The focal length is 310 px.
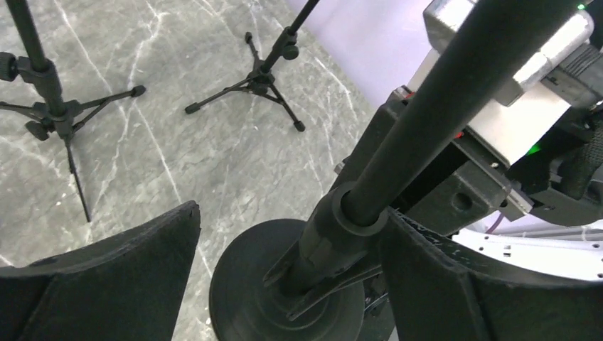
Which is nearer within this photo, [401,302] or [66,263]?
[66,263]

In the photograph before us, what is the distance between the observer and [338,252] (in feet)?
0.35

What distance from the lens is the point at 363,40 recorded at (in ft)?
2.06

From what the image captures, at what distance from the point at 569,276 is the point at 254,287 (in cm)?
36.8

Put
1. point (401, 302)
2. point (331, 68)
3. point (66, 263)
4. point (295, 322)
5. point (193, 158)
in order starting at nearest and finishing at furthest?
1. point (66, 263)
2. point (401, 302)
3. point (295, 322)
4. point (193, 158)
5. point (331, 68)

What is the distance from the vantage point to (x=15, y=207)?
1.085 feet

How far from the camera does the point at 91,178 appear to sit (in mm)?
373

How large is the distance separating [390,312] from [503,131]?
491 millimetres

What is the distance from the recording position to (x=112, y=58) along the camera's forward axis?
42.3cm

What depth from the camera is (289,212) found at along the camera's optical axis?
1.629 ft

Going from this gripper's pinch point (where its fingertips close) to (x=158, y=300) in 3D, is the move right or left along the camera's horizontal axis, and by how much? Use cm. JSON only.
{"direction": "left", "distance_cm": 4.1}

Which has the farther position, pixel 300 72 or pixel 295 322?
pixel 300 72

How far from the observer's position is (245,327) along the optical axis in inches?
7.44

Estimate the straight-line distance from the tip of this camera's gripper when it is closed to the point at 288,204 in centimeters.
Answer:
35.2

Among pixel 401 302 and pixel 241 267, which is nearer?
pixel 401 302

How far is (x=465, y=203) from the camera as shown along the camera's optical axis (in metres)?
0.13

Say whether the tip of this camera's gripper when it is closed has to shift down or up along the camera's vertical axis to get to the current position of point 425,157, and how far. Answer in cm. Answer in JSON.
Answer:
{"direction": "up", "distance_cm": 2.1}

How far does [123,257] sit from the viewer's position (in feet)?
0.27

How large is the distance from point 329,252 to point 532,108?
0.10 meters

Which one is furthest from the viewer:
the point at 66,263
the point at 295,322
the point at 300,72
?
the point at 300,72

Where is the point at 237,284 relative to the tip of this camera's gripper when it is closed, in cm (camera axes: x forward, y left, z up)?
(5.1, 3.5, -5.6)

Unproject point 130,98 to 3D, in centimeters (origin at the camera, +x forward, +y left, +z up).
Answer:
(42.1, 23.5, 10.2)

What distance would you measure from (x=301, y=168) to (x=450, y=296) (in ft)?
1.52

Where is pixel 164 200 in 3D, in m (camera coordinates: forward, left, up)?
(0.407, 0.181, -0.038)

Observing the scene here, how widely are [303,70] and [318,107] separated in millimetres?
80

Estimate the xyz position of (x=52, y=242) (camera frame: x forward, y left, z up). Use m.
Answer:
(0.338, 0.276, -0.078)

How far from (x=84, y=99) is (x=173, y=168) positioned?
0.454 feet
